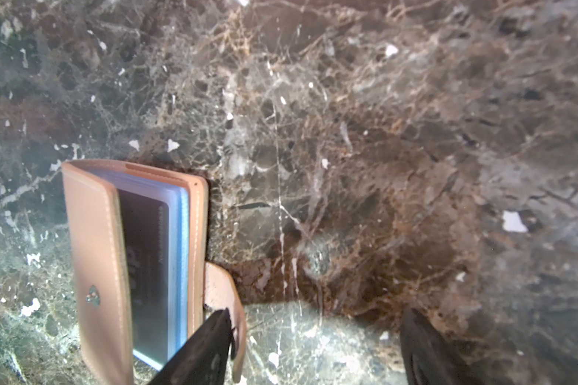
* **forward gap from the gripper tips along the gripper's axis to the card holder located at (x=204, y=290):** 2.9 cm
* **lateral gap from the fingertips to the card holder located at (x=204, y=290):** 5.8 cm to the left
